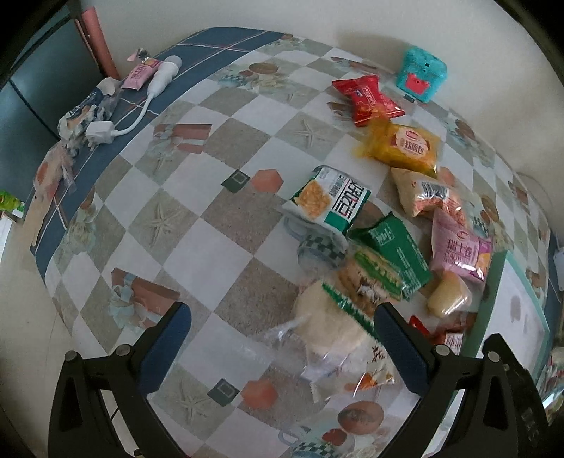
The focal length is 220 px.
Quick one: the dark green pack at pixel (x=394, y=254) nearer the lens than the red pack at pixel (x=368, y=100)?
yes
What distance separates the checked tablecloth at pixel (x=219, y=211) from the camera (cm)?
20.3
What's the z-distance of the yellow bread pack at pixel (x=405, y=148) from the camera (cm)?
18.8
what is distance of the white-and-green cracker pack at pixel (x=329, y=200) to the camera
Answer in cm.
17.7
Can you tell how far the point at (x=220, y=243) is from the camera (cm)?
19.4
